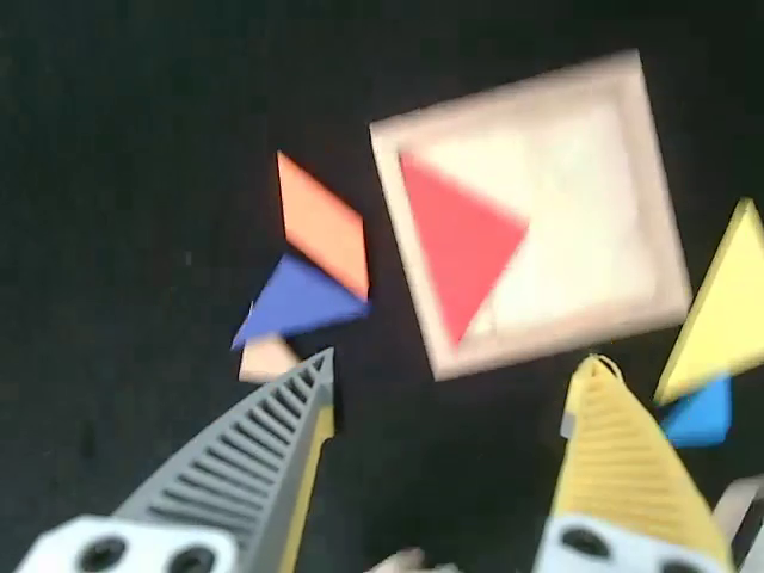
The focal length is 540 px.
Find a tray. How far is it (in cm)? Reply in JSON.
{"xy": [651, 228], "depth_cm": 25.4}
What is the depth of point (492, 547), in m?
0.28
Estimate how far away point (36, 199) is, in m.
0.25
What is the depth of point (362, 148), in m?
0.25
